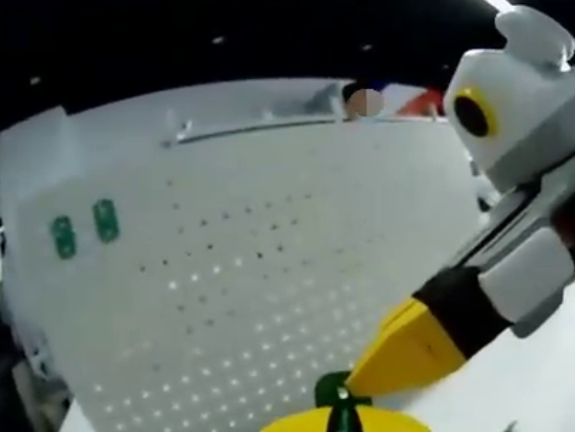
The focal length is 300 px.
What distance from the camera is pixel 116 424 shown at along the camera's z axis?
0.247 metres

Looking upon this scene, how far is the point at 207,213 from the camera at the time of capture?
322 mm

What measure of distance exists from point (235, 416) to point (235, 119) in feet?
9.495

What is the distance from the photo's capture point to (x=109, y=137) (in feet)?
7.901

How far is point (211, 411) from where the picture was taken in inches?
11.56

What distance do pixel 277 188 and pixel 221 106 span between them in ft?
9.148

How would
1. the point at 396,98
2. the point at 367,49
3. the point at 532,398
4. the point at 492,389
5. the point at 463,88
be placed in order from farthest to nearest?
the point at 396,98 → the point at 367,49 → the point at 492,389 → the point at 532,398 → the point at 463,88

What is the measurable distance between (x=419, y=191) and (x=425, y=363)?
16.19 inches

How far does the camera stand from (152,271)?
0.293 metres

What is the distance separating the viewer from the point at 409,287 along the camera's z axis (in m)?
0.424

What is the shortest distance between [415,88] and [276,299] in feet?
15.211

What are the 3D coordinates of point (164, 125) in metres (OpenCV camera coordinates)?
(-1.167, -0.866, 2.617)

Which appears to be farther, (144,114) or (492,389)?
(144,114)

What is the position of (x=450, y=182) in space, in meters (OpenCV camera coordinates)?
(0.287, -0.068, 0.488)

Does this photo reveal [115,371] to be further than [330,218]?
No

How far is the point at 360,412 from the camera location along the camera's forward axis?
89 millimetres

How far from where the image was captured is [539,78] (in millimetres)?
81
